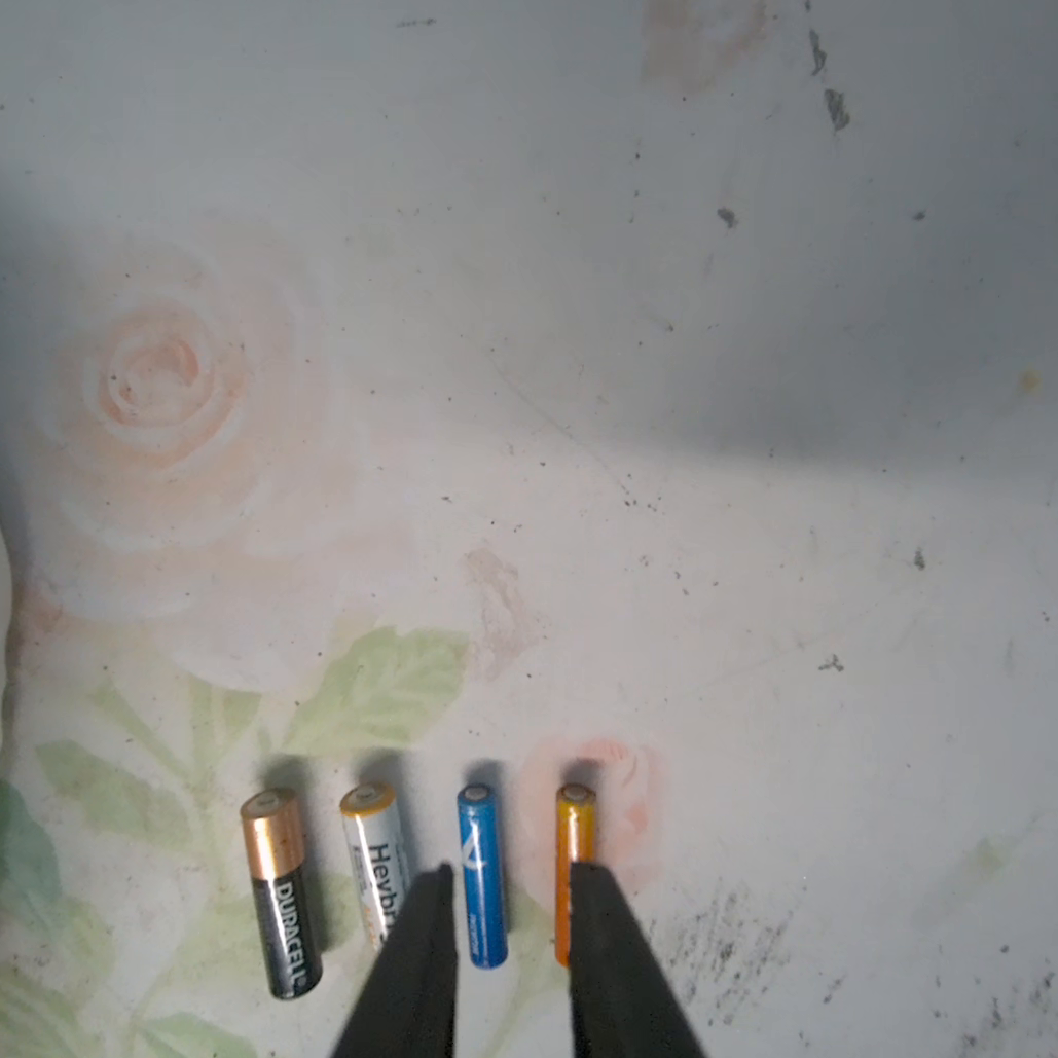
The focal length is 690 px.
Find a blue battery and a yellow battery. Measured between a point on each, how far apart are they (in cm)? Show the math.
Blue battery: at (475, 802), depth ≈ 17.5 cm
Yellow battery: at (578, 798), depth ≈ 17.7 cm
Difference across the image ≈ 2.6 cm
Depth difference = 17.7 - 17.5 = 0.2 cm
Distance = √(difference across the image² + depth difference²) = √(2.6² + 0.2²) = 2.6 cm
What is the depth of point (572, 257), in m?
0.168
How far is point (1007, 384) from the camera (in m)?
0.167
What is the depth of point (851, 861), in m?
0.182
